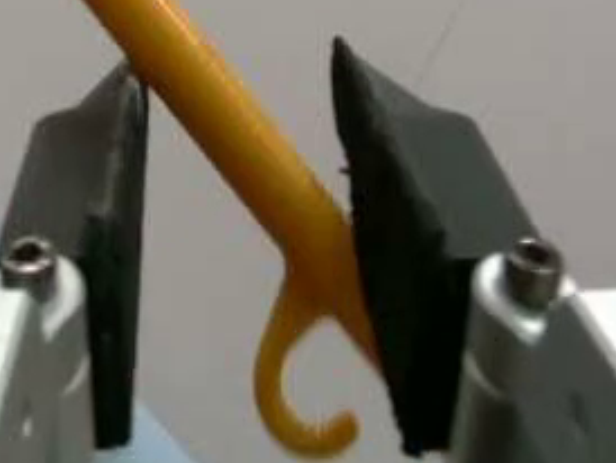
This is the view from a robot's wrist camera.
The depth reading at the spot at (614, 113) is 67.6 cm.
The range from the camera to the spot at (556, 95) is 67.7 cm.
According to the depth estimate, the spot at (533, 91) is 67.7 cm from the camera.
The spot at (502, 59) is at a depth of 67.3 cm.
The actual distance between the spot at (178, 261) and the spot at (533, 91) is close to 33.7 cm.
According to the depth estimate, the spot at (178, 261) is 67.8 cm from the camera.
